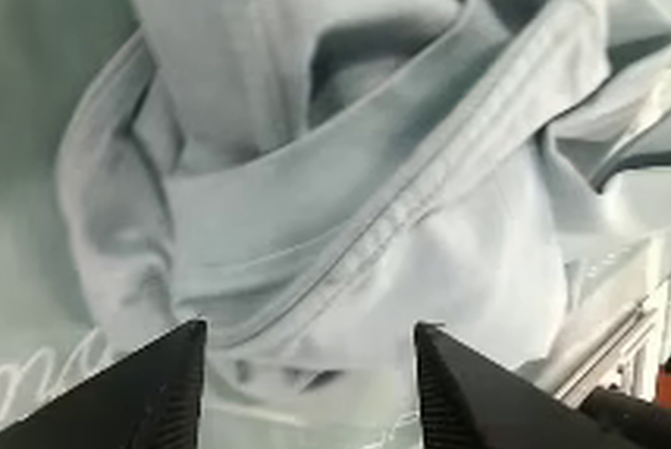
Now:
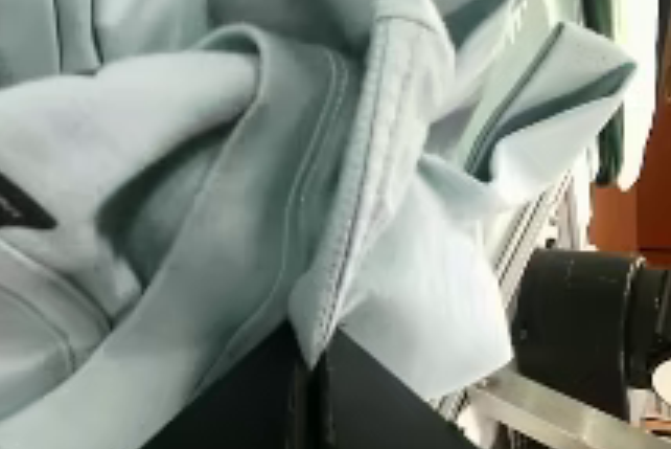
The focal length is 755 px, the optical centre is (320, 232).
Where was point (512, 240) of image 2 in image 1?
[583, 366]
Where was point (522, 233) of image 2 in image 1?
[592, 366]
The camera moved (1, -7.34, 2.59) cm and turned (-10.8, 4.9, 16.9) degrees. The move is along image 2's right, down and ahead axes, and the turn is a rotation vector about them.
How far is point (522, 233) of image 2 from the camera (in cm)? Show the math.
Match in image 1: (592, 366)
Lens distortion: small
Without the rotation = (592, 366) rotated by (10.8, -4.9, -16.9) degrees = (526, 150)
Shift in y = 150 − 233 = -83 px
Pixels from centre = 150 − 232 = -82 px
Depth = (focal length × move down − pixels from centre × move ahead) ÷ shift = (755 × (-7.34) − (-82) × 2.59) ÷ (-83) = (-5541.7 − (-212.38)) ÷ (-83) = -5329.32 ÷ (-83) = 64.2 cm
